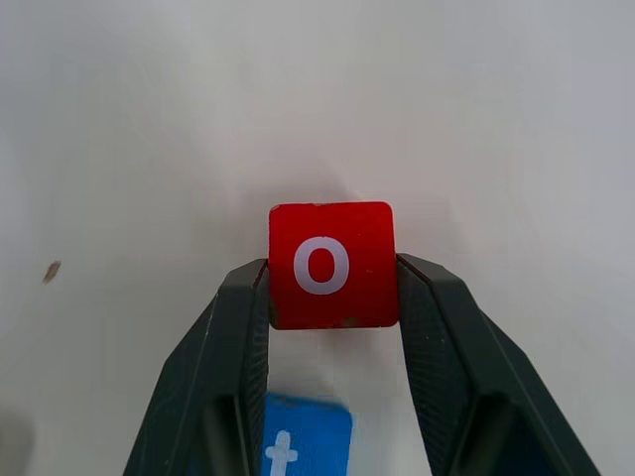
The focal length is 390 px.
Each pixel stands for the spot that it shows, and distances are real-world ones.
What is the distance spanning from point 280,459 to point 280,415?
0.011 m

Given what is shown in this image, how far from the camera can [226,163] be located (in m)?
0.129

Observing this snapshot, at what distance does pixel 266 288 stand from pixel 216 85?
81 millimetres

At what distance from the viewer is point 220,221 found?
0.124m

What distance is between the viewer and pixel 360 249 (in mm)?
96

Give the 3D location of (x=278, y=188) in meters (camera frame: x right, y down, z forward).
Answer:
(-0.011, -0.016, 0.127)

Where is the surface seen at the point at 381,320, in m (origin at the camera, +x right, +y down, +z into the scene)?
(0.017, 0.020, 0.094)

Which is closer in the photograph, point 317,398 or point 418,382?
point 418,382

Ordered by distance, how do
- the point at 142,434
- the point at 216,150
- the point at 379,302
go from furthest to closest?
1. the point at 216,150
2. the point at 379,302
3. the point at 142,434

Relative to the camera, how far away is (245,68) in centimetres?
13.5

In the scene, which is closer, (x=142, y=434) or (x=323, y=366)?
(x=142, y=434)

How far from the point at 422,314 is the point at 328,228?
0.032 metres

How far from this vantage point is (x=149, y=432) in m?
0.057

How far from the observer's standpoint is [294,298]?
0.311 feet

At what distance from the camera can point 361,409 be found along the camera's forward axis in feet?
0.364

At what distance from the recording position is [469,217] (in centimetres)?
12.4

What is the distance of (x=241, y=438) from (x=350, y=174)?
0.287ft

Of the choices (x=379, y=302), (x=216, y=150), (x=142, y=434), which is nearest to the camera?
(x=142, y=434)

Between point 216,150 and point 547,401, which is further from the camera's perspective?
point 216,150

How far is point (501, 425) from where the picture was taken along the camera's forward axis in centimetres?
6.1

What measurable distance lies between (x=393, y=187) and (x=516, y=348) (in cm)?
7.1

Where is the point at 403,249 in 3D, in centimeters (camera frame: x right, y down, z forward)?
(2.8, 0.4, 12.1)

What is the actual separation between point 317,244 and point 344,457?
0.190 ft
